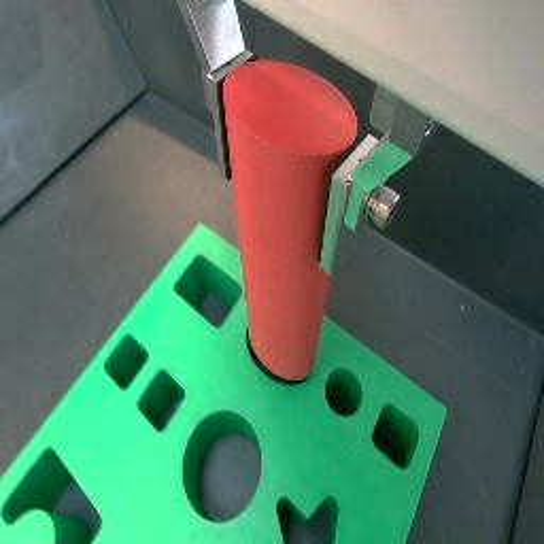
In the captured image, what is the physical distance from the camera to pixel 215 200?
1.282ft

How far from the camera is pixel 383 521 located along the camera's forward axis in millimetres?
203

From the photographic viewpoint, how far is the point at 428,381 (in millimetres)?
290

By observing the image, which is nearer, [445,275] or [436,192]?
[436,192]

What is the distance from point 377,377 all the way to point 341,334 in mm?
35

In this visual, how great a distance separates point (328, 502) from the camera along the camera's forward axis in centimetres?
22.1

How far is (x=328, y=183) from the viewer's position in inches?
4.79

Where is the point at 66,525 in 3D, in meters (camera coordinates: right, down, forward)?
(-0.136, 0.130, 0.224)

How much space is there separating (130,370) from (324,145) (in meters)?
0.241

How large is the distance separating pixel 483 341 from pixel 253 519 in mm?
240

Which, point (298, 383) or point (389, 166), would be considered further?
point (298, 383)

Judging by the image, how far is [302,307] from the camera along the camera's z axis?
0.554 feet

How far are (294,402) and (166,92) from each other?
1.244 feet

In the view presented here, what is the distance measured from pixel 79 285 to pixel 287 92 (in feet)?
1.007

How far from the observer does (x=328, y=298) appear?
330mm

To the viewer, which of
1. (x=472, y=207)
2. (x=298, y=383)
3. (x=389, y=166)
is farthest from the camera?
(x=472, y=207)

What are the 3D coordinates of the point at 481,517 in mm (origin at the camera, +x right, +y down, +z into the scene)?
(161, 137, 245)

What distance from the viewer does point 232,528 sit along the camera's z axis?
20.5 centimetres

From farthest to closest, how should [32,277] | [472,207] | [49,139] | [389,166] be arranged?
[49,139] → [32,277] → [472,207] → [389,166]

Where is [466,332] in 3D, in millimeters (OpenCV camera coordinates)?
(187, 43, 307)

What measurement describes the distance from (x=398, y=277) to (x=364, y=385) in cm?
12.9

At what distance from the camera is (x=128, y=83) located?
475 millimetres
